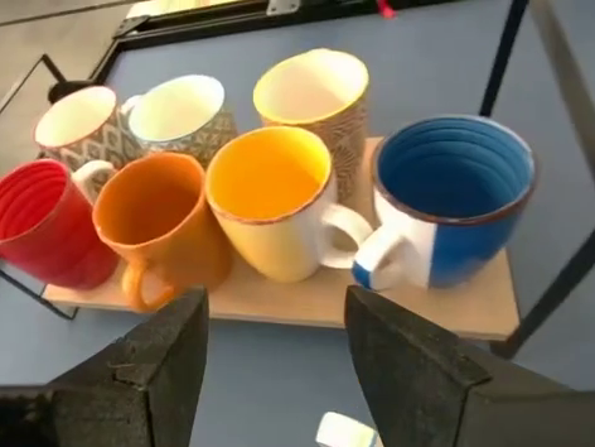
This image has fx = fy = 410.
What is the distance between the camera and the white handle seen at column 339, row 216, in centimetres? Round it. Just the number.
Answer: 25
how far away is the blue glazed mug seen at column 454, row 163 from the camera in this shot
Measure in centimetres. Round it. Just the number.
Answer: 26
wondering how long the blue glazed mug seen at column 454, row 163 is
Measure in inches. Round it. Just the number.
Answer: 4
